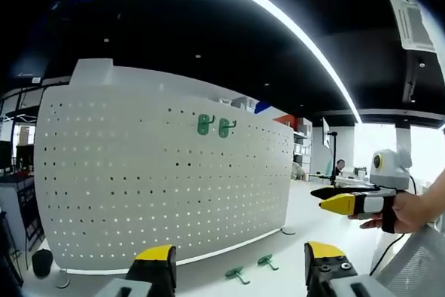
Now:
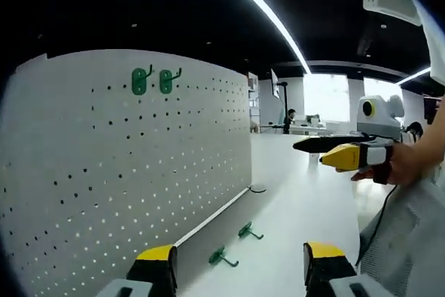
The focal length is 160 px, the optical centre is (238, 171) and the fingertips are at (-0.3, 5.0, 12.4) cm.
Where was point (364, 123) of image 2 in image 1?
[373, 175]
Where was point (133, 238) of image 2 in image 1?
[160, 240]
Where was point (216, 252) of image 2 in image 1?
[234, 270]
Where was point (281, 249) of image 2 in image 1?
[294, 281]
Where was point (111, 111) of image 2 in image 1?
[178, 142]
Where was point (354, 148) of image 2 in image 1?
[349, 197]
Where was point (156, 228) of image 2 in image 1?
[182, 239]
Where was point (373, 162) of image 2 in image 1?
[370, 210]
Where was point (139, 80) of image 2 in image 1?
[204, 123]
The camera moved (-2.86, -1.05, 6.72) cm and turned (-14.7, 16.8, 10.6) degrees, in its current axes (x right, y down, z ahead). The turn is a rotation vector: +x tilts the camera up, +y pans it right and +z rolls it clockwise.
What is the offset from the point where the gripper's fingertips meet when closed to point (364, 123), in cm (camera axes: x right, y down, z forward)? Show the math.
Same point in image 1: (373, 175)
Lens distortion: too large to triangulate
Depth ~ 19.1 cm
Right of the camera ~ 20.4 cm
Down from the camera ~ -7.9 cm
From the fingertips = (right, down, depth) - fingertips = (20.4, -7.9, 19.1) - (-0.3, 5.0, 12.4) = (20.7, -12.9, 6.7) cm
If I closed now, would that point be between the fingertips? no
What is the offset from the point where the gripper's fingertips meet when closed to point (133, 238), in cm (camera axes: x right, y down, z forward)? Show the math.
Same point in image 1: (160, 240)
Lens distortion: too large to triangulate
Depth ~ 20.6 cm
Right of the camera ~ -17.6 cm
Down from the camera ~ 11.1 cm
From the fingertips = (right, down, depth) - fingertips = (-17.6, 11.1, 20.6) - (-0.3, 5.0, 12.4) = (-17.3, 6.1, 8.2) cm
If I closed now, would that point be between the fingertips? no
